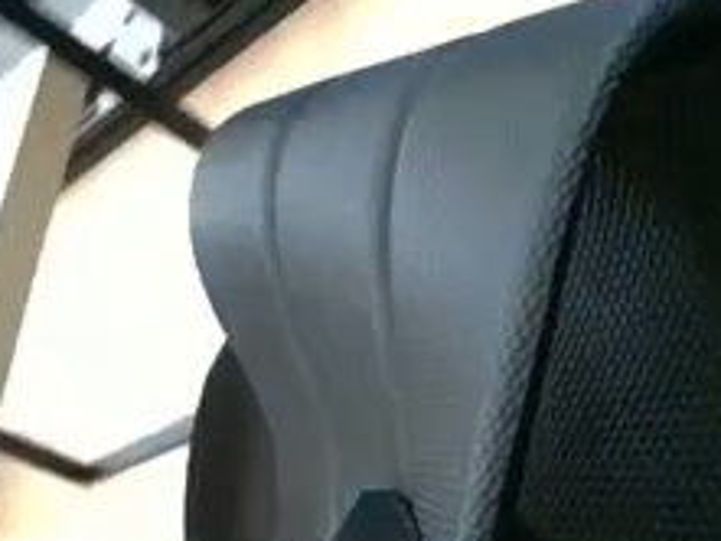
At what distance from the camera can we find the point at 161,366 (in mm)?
476

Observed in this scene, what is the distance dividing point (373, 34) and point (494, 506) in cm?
43.3

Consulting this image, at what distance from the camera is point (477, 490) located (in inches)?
3.41

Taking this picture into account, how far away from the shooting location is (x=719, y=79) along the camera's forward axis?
4.99 inches

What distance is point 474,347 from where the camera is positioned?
0.301 ft

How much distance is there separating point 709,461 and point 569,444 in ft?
0.059

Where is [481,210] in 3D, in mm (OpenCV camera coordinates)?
(11, -5, 96)

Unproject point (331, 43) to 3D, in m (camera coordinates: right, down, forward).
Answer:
(-0.014, -0.109, 0.524)

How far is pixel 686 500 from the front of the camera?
0.414ft

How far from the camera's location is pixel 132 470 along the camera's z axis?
455mm

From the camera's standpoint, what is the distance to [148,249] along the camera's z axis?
0.544m

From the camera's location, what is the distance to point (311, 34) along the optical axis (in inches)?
21.45

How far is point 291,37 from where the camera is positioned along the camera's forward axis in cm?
55.8

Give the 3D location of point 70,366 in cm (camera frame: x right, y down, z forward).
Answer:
(-14.9, 5.0, 54.1)
